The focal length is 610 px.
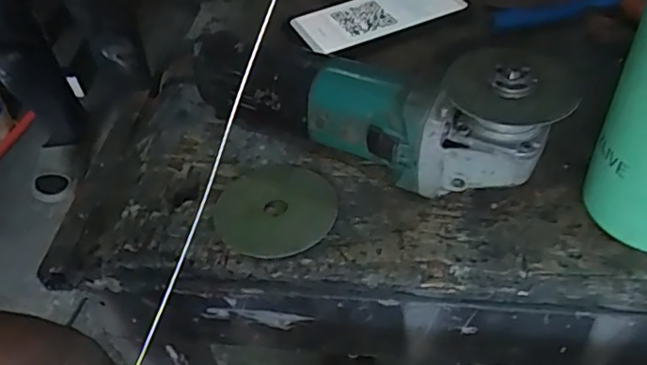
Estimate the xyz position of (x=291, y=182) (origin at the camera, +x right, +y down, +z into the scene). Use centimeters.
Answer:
(-2.3, 0.0, 42.9)

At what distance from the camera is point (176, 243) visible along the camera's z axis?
398mm

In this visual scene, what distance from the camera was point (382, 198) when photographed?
414 mm

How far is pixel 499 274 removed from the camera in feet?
1.21

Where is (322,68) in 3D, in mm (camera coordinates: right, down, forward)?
(-1, -79, 419)

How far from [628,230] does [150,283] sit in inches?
11.84

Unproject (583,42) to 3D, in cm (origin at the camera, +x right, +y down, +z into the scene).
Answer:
(21.9, -11.8, 51.3)

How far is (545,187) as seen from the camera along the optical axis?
0.41 metres

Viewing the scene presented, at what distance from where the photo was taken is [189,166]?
0.45 metres

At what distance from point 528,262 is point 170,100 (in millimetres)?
306

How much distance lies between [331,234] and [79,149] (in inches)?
45.14

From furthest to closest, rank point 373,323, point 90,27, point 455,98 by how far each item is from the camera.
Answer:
point 90,27 > point 373,323 > point 455,98

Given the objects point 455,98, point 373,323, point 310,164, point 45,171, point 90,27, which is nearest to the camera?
point 455,98

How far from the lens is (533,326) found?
0.38 m

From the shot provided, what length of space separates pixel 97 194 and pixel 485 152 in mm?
273

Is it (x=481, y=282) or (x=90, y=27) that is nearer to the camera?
(x=481, y=282)

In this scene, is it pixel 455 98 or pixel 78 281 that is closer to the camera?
pixel 455 98

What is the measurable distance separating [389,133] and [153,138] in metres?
0.19

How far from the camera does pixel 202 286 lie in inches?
15.59

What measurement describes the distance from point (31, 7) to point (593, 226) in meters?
1.07

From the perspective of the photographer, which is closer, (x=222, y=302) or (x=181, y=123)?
(x=222, y=302)

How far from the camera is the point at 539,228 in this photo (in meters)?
0.39

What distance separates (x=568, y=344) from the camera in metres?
0.39
